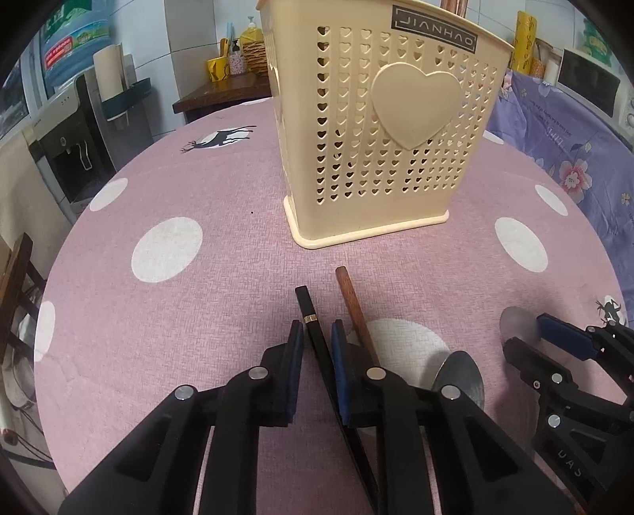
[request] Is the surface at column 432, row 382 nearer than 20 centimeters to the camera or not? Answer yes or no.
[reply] Yes.
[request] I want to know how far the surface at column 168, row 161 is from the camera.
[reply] 26.0 centimeters.
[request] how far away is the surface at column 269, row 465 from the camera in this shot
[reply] It's roughly 8.6 centimeters from the lens.
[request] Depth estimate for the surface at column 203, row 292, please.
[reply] Depth: 14.4 centimeters.
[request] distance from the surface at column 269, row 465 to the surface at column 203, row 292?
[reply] The distance is about 11.0 centimeters.
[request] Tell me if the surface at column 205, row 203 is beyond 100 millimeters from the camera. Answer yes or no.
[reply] Yes.
